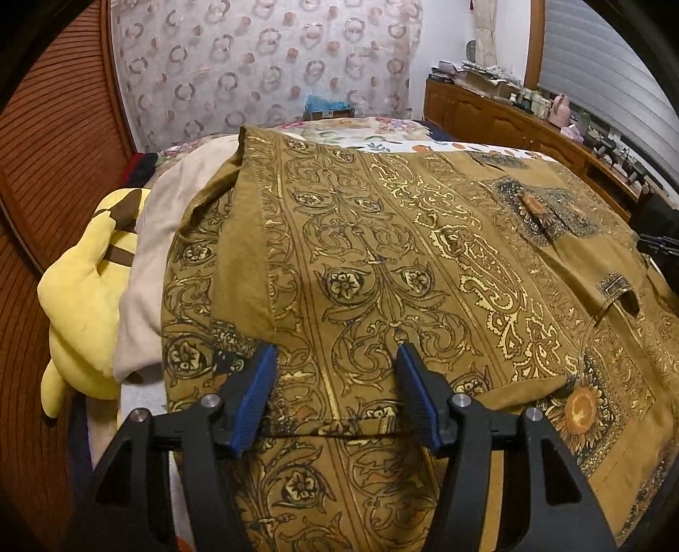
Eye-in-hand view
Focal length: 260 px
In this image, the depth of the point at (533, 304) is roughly 5.2 in.
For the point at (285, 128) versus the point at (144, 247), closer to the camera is the point at (144, 247).
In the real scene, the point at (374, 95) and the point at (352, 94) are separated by 6.9 in, point to point.
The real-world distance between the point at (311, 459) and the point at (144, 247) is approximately 7.6 in.
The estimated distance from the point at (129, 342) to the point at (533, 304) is 9.8 in.
